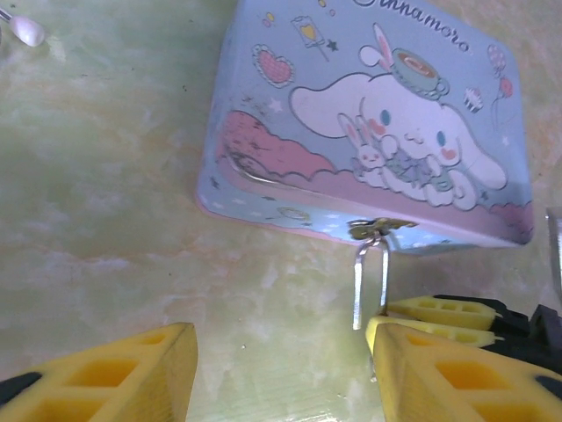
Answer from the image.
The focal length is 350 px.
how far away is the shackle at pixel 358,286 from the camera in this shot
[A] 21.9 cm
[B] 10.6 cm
A
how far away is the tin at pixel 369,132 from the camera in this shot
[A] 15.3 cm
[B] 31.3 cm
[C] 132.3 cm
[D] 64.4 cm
A
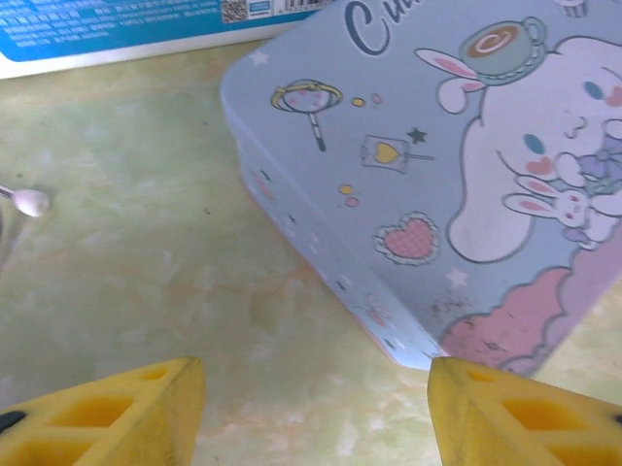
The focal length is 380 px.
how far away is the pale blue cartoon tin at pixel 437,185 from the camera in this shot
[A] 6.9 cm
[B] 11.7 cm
B
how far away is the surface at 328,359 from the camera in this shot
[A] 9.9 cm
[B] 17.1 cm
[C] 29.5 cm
B
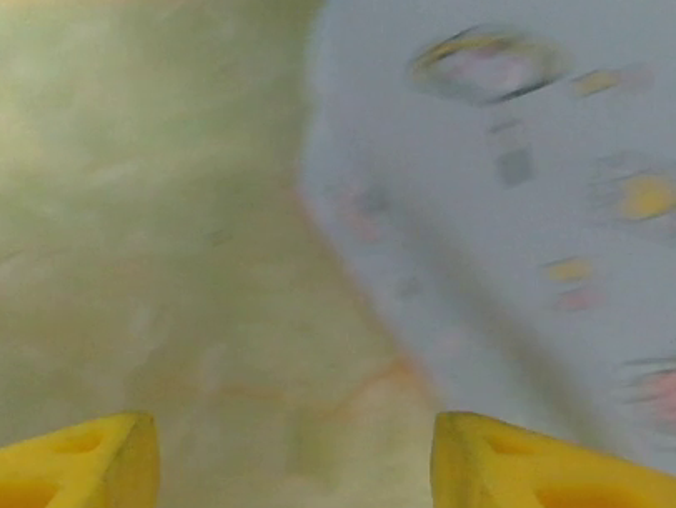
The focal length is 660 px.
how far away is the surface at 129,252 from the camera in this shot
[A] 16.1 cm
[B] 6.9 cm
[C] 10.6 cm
A
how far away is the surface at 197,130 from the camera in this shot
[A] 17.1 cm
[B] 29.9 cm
A
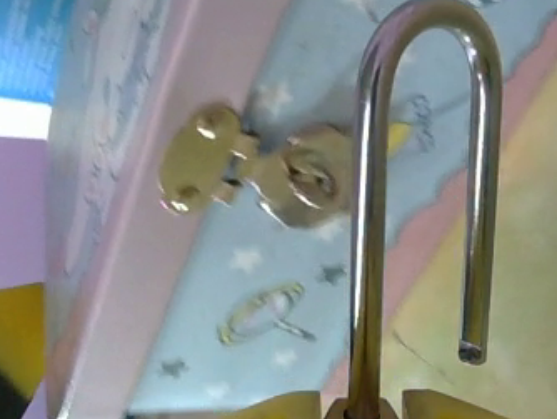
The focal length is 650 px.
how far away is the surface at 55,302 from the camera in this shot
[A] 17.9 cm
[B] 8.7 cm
A
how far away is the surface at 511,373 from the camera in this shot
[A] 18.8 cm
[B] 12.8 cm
B
